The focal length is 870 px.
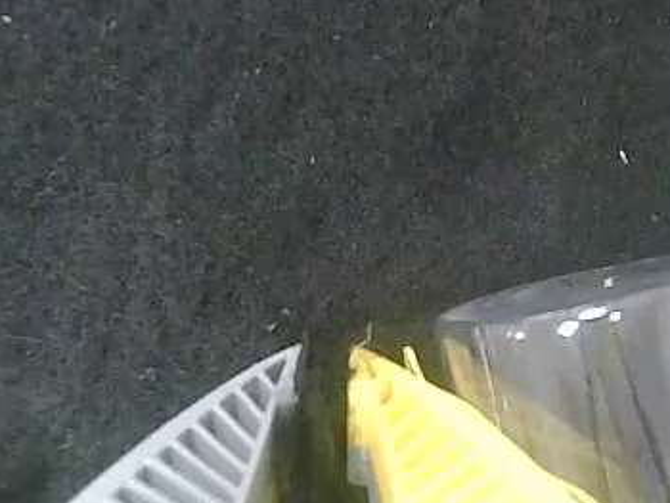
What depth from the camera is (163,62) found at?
137 mm

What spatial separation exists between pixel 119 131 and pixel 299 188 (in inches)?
1.13

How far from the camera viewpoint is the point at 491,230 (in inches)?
5.36

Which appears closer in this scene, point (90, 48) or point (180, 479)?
point (180, 479)

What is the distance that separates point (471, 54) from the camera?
0.14 meters

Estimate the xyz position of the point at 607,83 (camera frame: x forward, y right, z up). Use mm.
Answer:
(136, 43, 27)

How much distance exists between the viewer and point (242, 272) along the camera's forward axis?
0.446ft

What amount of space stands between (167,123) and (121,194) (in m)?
0.01

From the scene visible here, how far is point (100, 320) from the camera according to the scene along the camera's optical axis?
136 millimetres

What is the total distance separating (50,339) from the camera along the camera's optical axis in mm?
135

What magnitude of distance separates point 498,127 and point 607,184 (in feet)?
0.07

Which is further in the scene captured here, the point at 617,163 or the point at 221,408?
the point at 617,163

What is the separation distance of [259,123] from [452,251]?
0.04 metres

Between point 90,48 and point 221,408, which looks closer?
point 221,408

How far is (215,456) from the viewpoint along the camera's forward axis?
0.11 meters

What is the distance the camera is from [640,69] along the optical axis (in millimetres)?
136

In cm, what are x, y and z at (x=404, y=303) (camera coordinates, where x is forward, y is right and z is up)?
(13.6, 1.1, -0.8)

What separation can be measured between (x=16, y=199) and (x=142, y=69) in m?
0.03

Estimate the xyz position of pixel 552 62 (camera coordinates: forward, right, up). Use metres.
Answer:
(0.136, 0.034, 0.030)

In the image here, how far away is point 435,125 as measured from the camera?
13.6cm

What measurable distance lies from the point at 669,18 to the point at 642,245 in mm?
37
